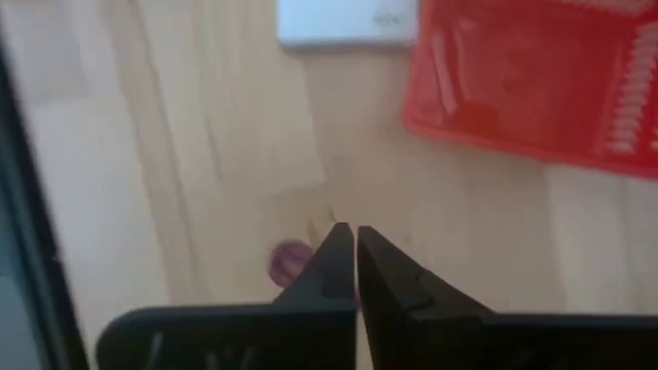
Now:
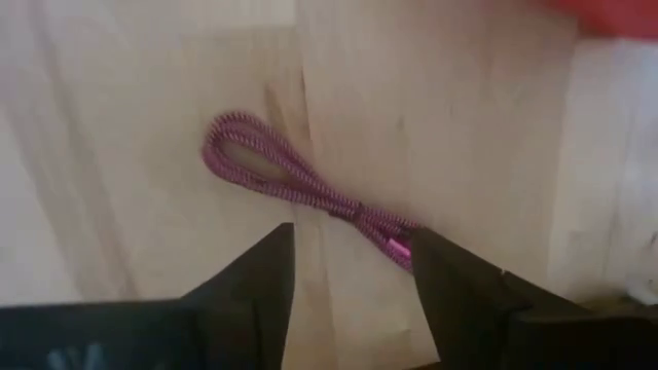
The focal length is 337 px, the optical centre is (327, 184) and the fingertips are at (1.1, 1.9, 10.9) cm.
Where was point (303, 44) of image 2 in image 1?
[331, 191]
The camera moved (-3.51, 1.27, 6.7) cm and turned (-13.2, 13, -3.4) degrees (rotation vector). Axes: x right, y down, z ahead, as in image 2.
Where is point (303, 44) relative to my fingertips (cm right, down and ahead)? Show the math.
Match in image 1: (331, 191)
Lens distortion: small
With the camera's turn undone = (331, 191) rotated by (13.2, -13, 3.4) degrees = (254, 109)
Disparity in y = 109 - 44 = 65 px
Pixels from centre = 109 - 184 = -75 px
Depth = (focal length * move down - pixels from centre * move ahead) / disparity = (337 * 1.27 - (-75) * 6.7) / 65 = (427.99 - (-502.5)) / 65 = 930.49 / 65 = 14.3 cm
Right of the camera = (x - centre x) * depth / focal length = (303 - 327) * 14.3 / 337 = -1.0 cm
Down from the camera = (y - centre y) * depth / focal length = (44 - 184) * 14.3 / 337 = -5.9 cm
Offset = (right, down, depth) - fingertips = (-1.0, -5.9, 14.3) - (1.1, 1.9, 10.9) = (-2.1, -7.8, 3.4) cm
Is that point where the fingertips would close? no
